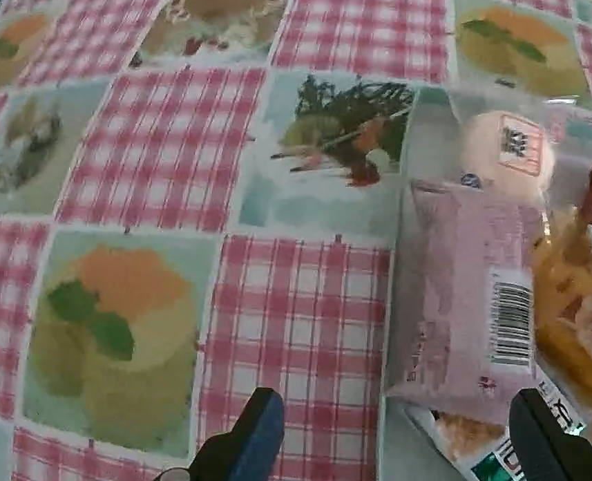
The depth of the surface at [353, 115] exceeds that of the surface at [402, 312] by 8.4 cm.
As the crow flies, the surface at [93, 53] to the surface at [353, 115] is 23.5 cm.
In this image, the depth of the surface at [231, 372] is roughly 19.9 cm.
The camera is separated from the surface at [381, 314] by 20.4 cm.
